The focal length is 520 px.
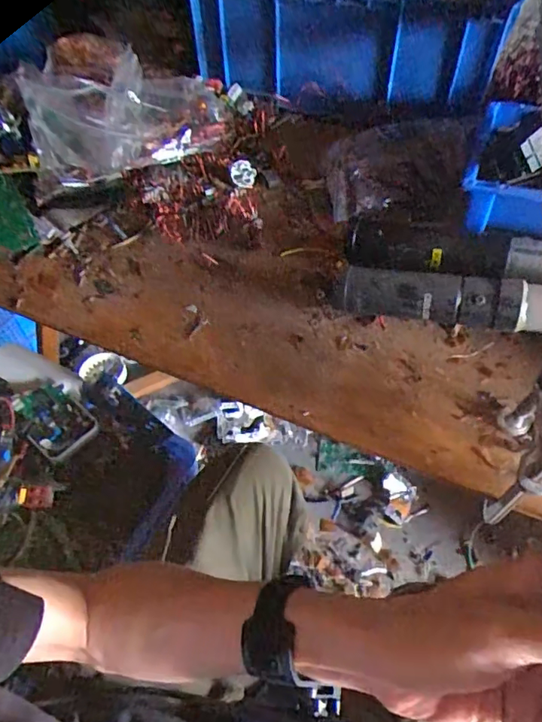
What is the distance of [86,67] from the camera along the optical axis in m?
0.841

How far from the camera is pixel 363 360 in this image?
586mm

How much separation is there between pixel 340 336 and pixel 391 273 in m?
0.091

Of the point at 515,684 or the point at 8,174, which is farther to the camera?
the point at 8,174

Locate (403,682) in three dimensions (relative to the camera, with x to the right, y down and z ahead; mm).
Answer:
(63, 153, 245)

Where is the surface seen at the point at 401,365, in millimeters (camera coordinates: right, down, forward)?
(145, 5, 576)

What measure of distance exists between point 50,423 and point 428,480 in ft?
2.768

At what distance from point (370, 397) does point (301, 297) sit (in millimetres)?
166

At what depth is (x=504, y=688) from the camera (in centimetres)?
25.2

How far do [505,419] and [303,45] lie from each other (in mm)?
741

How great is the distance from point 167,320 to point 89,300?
10.8cm

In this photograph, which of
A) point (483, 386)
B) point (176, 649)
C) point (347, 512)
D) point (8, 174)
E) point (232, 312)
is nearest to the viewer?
point (176, 649)

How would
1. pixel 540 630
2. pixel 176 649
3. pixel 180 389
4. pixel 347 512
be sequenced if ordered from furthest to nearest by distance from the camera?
pixel 180 389
pixel 347 512
pixel 176 649
pixel 540 630

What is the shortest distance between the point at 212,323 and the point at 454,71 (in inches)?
20.66

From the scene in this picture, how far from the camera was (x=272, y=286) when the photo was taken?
0.669 metres

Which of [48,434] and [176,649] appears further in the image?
[48,434]

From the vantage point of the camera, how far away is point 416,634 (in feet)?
0.798

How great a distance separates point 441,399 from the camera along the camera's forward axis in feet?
1.806

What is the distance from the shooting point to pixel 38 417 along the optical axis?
0.865 m

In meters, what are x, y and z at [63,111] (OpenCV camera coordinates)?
(-0.249, -0.299, 0.619)

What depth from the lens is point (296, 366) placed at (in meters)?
0.584

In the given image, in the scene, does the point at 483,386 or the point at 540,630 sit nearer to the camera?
the point at 540,630

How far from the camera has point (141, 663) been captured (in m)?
0.367
